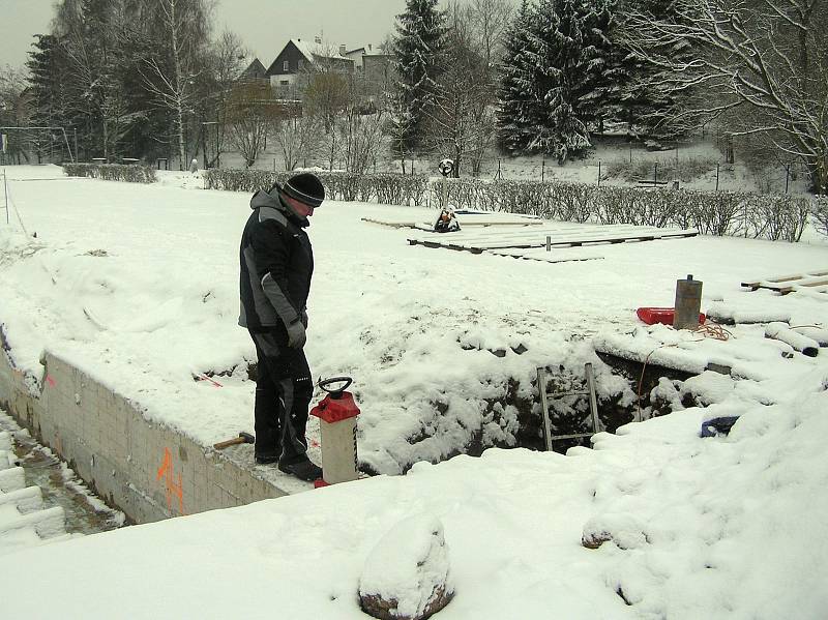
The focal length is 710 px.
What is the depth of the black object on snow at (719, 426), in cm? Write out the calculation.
Edge pixels: (701, 425), (737, 420)
Physical span across the view: about 20.5 cm
Apparent span = sqrt((737 - 701)^2 + (425 - 420)^2) = 36 px
Depth = focal length * physical span / apparent span = 710 * 20.5 / 36 = 404.3 cm
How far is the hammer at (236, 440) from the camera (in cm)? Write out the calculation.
Edge pixels: (213, 444), (254, 436)
Physical span across the view: about 29.3 cm
Apparent span = sqrt((254 - 213)^2 + (444 - 436)^2) = 42 px
Depth = focal length * physical span / apparent span = 710 * 29.3 / 42 = 495.3 cm
